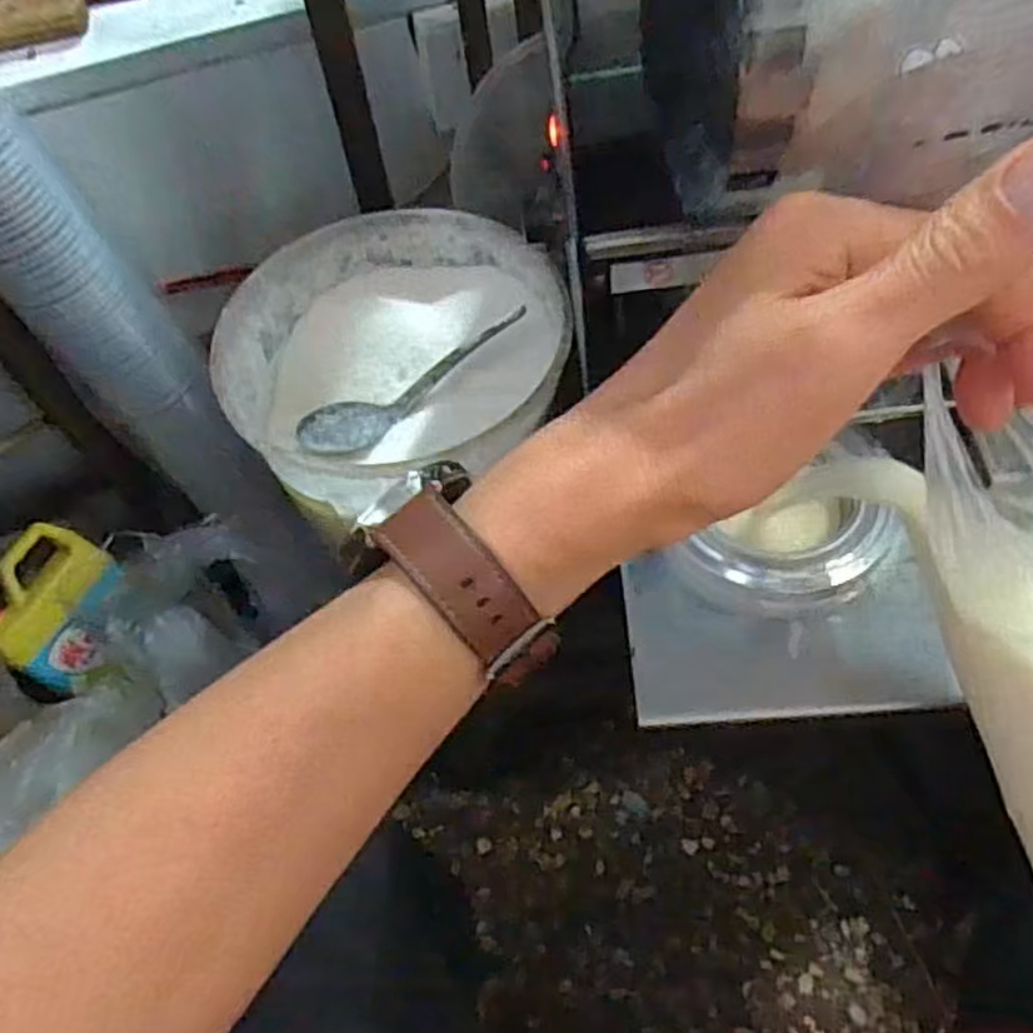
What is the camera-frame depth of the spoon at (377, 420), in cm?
54.4
